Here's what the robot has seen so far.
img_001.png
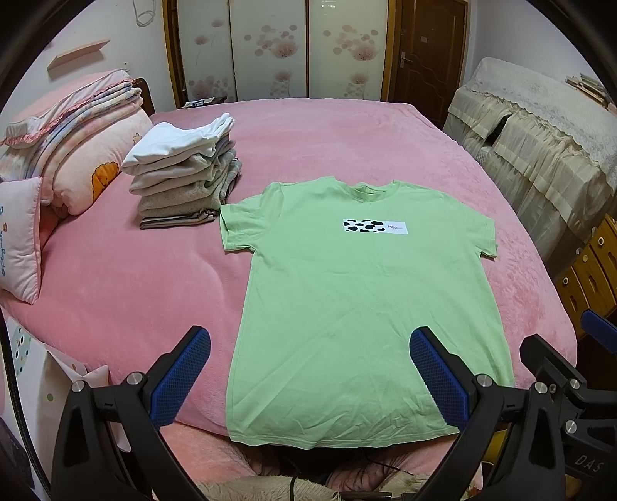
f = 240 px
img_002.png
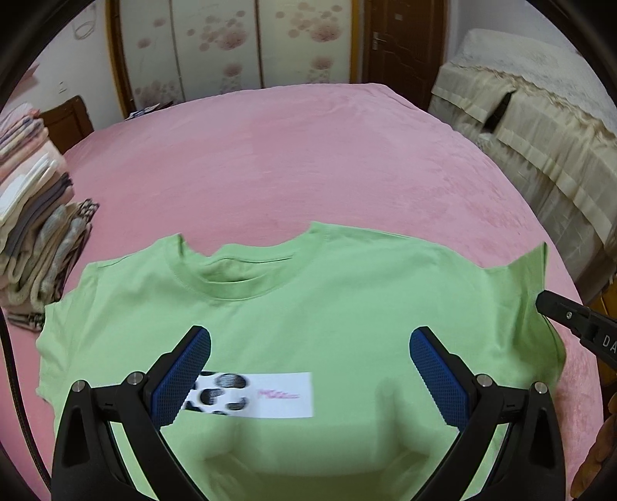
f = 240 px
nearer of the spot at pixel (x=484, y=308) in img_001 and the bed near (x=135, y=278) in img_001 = spot at pixel (x=484, y=308) in img_001
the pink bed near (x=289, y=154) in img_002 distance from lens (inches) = 15.4
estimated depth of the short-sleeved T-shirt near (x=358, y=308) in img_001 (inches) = 14.3
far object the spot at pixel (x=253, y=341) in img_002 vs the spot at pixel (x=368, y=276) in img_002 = spot at pixel (x=368, y=276) in img_002
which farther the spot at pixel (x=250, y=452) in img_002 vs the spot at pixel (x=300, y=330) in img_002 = spot at pixel (x=300, y=330) in img_002
